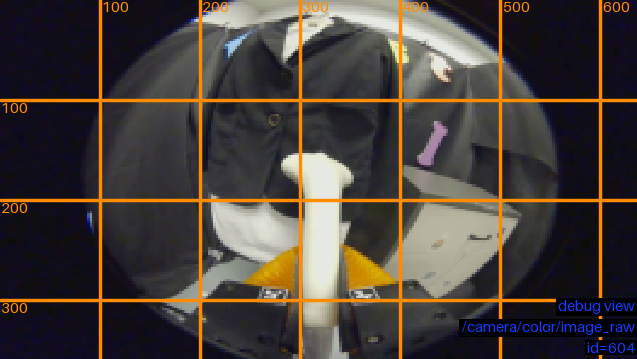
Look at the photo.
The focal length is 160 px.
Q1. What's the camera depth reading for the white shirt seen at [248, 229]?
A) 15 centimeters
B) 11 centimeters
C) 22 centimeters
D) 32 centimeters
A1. D

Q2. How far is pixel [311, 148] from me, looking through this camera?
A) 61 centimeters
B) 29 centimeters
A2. B

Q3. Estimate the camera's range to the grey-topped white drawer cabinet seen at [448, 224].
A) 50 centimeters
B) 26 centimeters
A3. B

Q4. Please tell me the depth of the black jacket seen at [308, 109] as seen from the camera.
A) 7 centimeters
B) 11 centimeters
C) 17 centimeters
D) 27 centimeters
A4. D

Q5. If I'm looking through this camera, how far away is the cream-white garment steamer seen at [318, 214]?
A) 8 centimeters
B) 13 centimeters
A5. B

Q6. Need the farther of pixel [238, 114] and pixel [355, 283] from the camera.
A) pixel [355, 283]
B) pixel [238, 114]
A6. B

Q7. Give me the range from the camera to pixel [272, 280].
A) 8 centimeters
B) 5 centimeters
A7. A

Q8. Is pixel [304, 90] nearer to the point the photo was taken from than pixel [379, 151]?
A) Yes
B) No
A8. A

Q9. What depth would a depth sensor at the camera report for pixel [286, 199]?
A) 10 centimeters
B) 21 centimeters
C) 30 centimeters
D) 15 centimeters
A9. C

